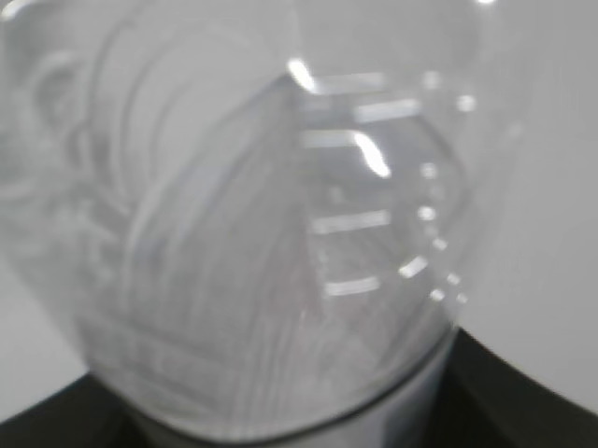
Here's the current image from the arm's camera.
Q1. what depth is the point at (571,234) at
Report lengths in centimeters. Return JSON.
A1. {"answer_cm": 26.7}

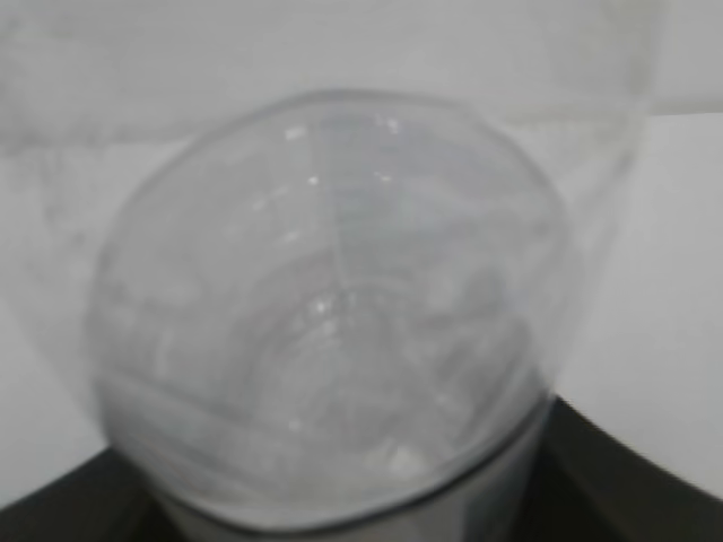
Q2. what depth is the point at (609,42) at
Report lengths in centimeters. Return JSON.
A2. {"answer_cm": 32.4}

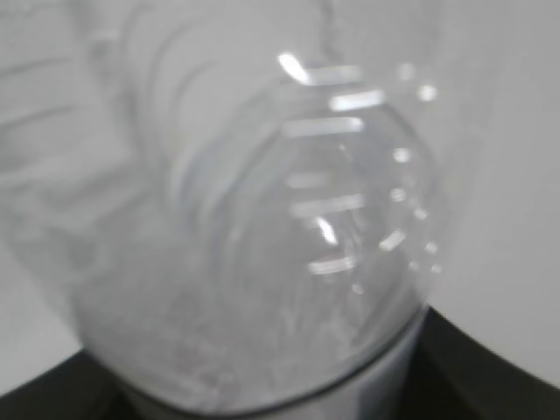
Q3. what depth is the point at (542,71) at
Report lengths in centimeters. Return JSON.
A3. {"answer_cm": 33.4}

